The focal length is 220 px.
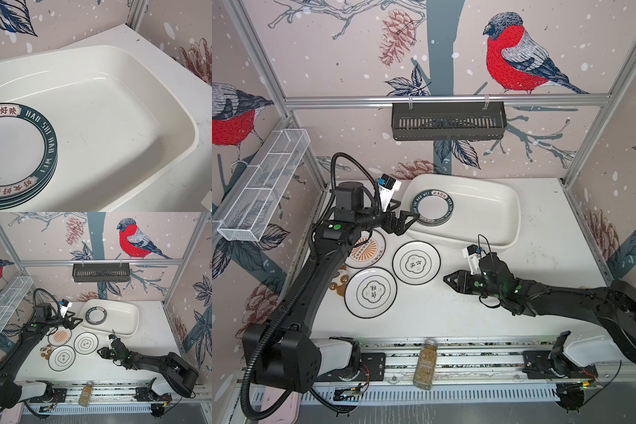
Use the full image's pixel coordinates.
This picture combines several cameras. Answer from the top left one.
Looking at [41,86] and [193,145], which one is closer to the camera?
[193,145]

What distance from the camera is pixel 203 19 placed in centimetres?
73.1

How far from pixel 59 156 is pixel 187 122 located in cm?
27.0

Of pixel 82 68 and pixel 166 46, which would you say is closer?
pixel 82 68

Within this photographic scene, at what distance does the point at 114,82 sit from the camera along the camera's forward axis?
1.976ft

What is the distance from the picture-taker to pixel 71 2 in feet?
2.071

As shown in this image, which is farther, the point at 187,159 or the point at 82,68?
the point at 82,68

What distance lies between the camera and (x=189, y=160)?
51.2 centimetres

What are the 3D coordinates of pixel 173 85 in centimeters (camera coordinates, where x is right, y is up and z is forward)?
(20.2, 5.7, 68.6)

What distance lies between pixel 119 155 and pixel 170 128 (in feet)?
0.444

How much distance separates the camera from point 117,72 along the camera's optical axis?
23.46 inches

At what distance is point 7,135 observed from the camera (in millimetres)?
417

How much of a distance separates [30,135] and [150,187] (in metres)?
0.254

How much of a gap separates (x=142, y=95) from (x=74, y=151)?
0.221 meters

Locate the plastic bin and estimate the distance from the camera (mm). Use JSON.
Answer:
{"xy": [115, 121], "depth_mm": 527}

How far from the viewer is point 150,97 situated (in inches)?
21.56

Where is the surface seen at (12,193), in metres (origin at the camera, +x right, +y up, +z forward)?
(-0.145, -0.128, 0.339)

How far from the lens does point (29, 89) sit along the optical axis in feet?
1.646
